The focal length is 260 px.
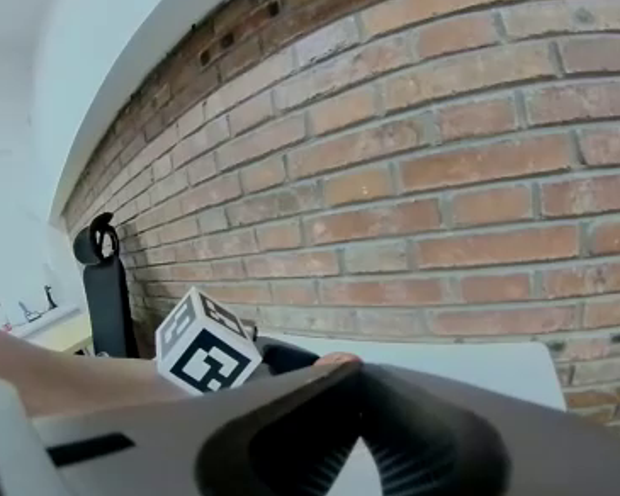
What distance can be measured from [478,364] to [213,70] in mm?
707

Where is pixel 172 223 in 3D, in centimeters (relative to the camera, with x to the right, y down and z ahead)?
(-37.5, -6.4, 69.1)

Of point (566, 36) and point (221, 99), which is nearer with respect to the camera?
point (566, 36)

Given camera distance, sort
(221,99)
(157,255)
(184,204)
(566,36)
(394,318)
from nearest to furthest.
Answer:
1. (566,36)
2. (394,318)
3. (221,99)
4. (184,204)
5. (157,255)

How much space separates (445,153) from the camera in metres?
0.29

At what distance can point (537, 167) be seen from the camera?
8.77 inches

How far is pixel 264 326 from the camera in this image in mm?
594

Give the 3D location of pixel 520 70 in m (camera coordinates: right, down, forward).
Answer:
(0.239, -0.218, 0.201)

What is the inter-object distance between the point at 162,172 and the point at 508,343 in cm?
85.1

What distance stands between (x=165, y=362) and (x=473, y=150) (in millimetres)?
395

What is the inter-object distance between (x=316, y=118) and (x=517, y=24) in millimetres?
310

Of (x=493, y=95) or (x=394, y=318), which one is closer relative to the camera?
(x=493, y=95)

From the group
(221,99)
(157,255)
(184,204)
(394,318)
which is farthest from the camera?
(157,255)

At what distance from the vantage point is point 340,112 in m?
0.35

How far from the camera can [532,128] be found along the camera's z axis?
0.702 ft

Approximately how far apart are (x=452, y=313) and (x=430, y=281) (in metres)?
0.06

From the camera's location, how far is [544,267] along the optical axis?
0.810 ft

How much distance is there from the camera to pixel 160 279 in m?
0.83

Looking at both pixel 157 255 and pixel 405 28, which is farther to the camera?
pixel 157 255

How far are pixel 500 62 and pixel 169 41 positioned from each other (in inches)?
24.29

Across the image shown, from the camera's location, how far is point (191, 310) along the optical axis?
229 millimetres

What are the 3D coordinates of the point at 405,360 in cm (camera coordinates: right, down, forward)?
(14.0, 17.8, 36.1)

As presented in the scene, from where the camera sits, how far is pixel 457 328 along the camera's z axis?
0.34 meters
